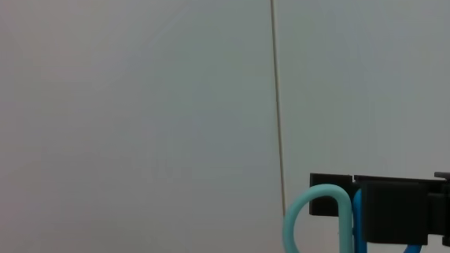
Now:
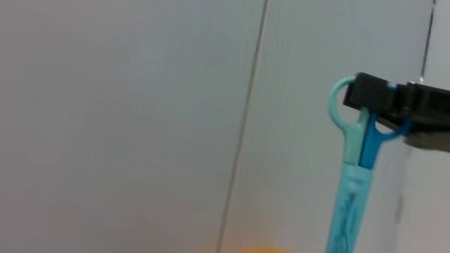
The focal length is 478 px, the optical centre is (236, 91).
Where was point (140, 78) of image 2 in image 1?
[155, 169]
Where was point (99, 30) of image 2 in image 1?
[99, 131]
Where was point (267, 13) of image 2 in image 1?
[279, 59]
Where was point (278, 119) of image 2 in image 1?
[319, 168]
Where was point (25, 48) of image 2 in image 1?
[23, 174]
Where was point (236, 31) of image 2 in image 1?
[249, 89]
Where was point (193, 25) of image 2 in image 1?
[200, 96]
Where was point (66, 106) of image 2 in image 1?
[80, 222]
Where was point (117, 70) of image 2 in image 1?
[128, 168]
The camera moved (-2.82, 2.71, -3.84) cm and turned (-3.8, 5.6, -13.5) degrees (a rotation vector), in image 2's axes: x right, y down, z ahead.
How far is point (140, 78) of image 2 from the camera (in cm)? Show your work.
In image 1: (155, 169)
Lens distortion: small
Corrected for the turn = (155, 169) rotated by (3.8, -5.6, 13.5) degrees = (95, 112)
Parallax in x = 95 − 140 = -45 px
Pixels from centre = 95 − 236 = -141 px
Depth = (focal length × move right − pixels from centre × move ahead) ÷ parallax = (478 × (-2.82) − (-141) × (-3.84)) ÷ (-45) = (-1347.96 − 541.44) ÷ (-45) = -1889.4 ÷ (-45) = 42.0 cm
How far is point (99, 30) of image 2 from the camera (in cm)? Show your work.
In image 1: (99, 131)
Lens distortion: small
Corrected for the turn = (99, 131) rotated by (3.8, -5.6, 13.5) degrees = (45, 61)
Parallax in x = 45 − 99 = -54 px
Pixels from centre = 45 − 236 = -191 px
Depth = (focal length × move right − pixels from centre × move ahead) ÷ parallax = (478 × (-2.82) − (-191) × (-3.84)) ÷ (-54) = (-1347.96 − 733.44) ÷ (-54) = -2081.4 ÷ (-54) = 38.5 cm
